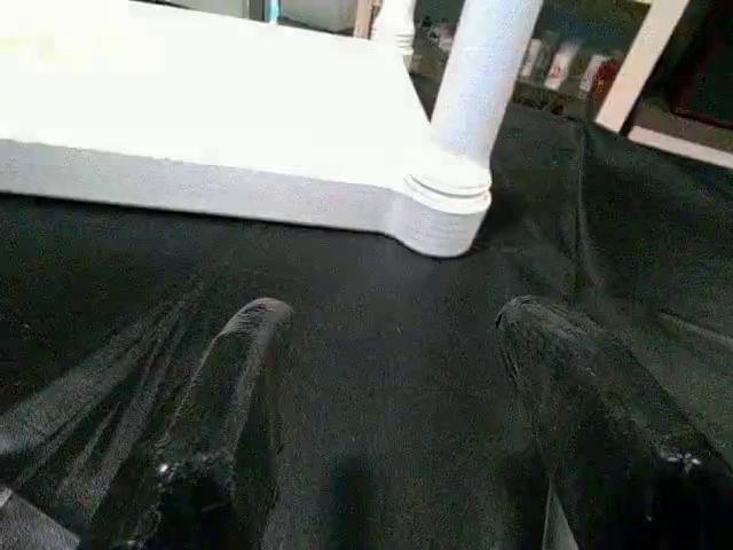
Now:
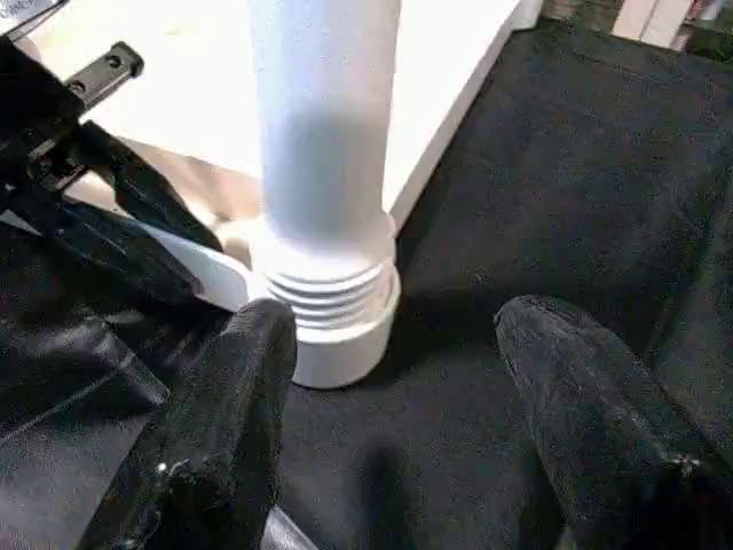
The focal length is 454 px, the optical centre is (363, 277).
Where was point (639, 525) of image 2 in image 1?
on the gripper
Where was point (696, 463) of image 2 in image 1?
on the gripper
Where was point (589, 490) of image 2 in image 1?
on the gripper
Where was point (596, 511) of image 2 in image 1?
on the gripper
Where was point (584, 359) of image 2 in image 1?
on the gripper
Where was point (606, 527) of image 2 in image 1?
on the gripper
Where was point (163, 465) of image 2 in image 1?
on the gripper
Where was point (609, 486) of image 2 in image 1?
on the gripper
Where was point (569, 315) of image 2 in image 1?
on the gripper
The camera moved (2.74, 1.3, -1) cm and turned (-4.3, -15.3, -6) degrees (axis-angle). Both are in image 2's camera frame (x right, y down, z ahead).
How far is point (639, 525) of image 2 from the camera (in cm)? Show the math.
Match in image 1: it moves with the camera, so can't triangulate
Estimated depth: about 6.0 cm
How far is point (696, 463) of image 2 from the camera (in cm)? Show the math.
Match in image 1: it moves with the camera, so can't triangulate
Estimated depth: about 5.5 cm
